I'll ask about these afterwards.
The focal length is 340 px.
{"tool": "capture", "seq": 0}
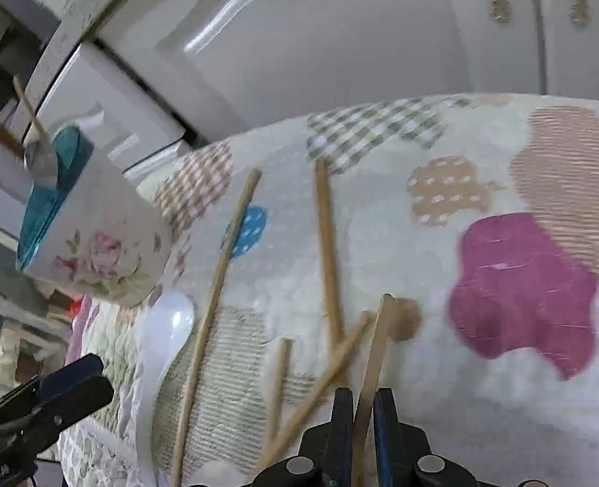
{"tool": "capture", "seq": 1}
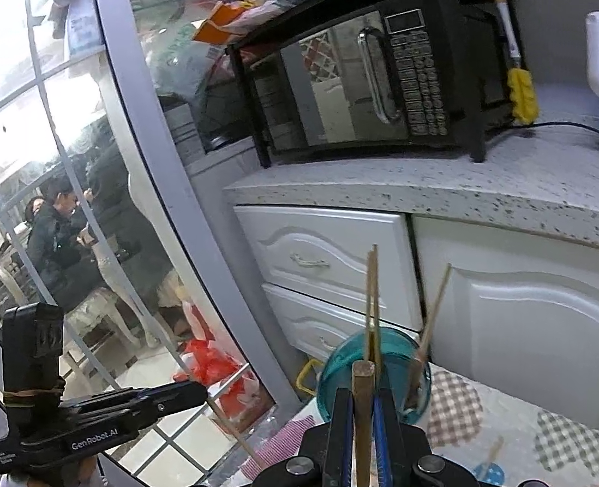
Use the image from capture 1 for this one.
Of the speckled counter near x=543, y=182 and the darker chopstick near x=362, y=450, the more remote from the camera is the speckled counter.
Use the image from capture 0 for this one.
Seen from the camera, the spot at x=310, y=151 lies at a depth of 24.8 cm.
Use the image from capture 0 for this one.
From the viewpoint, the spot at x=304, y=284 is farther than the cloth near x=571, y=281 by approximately 7.4 cm.
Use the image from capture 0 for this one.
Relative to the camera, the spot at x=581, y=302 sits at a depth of 10.6 cm.
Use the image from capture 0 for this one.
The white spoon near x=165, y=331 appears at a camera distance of 23.0 cm.
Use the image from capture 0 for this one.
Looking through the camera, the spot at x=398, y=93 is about 32.8 cm away.
